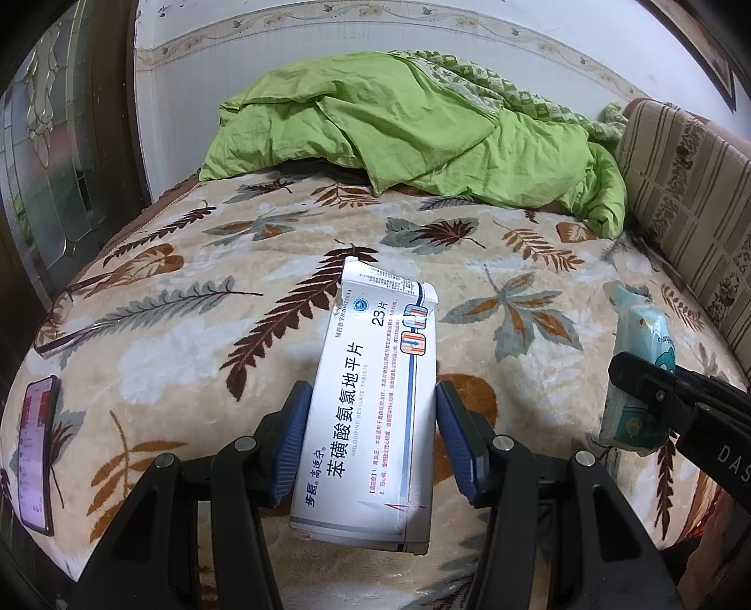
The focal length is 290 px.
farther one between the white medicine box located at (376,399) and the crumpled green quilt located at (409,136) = the crumpled green quilt
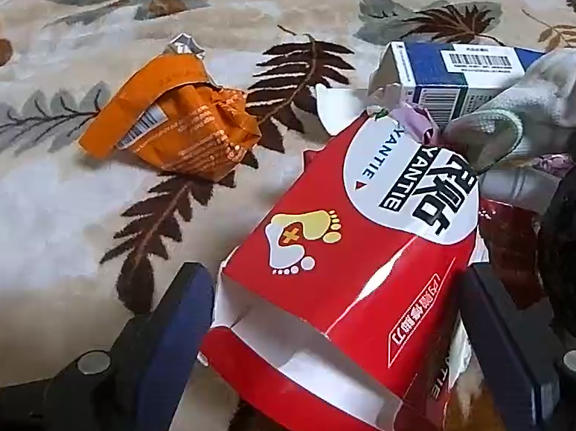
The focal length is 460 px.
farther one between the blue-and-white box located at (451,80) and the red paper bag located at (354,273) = the blue-and-white box
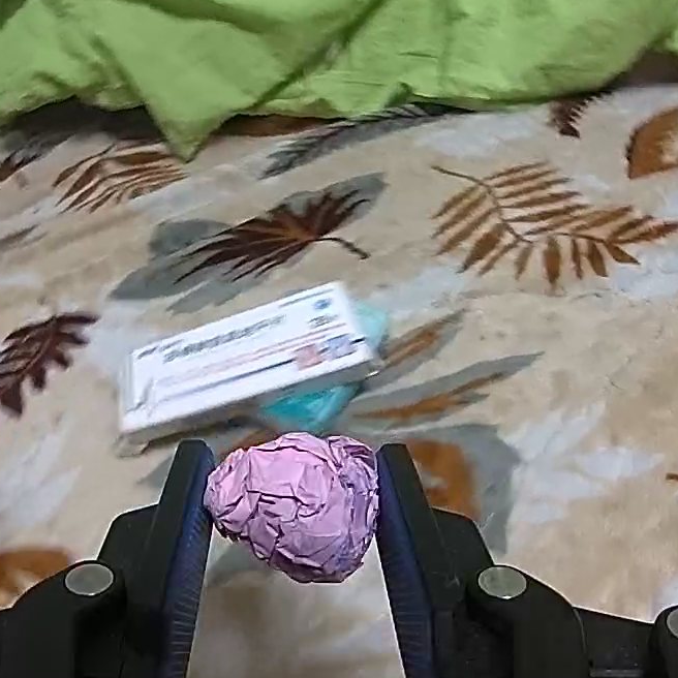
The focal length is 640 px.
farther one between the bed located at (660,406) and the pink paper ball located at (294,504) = the bed
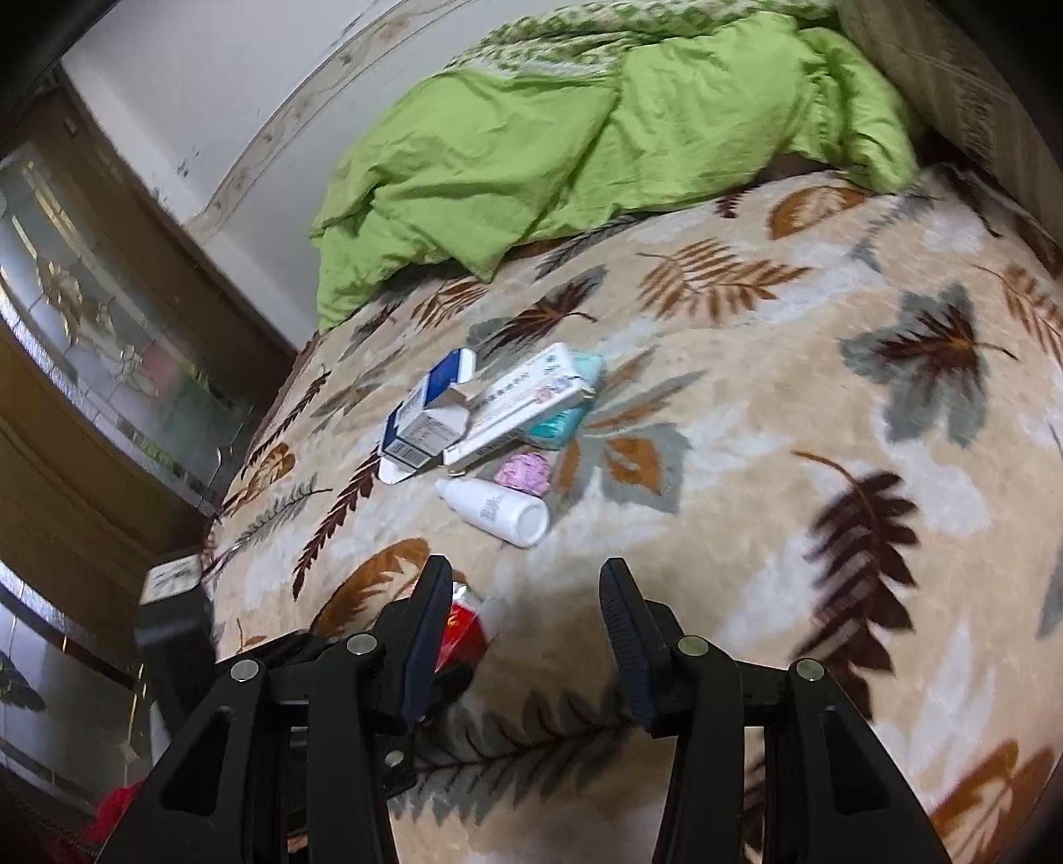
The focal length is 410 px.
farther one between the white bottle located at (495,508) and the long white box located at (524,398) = the long white box
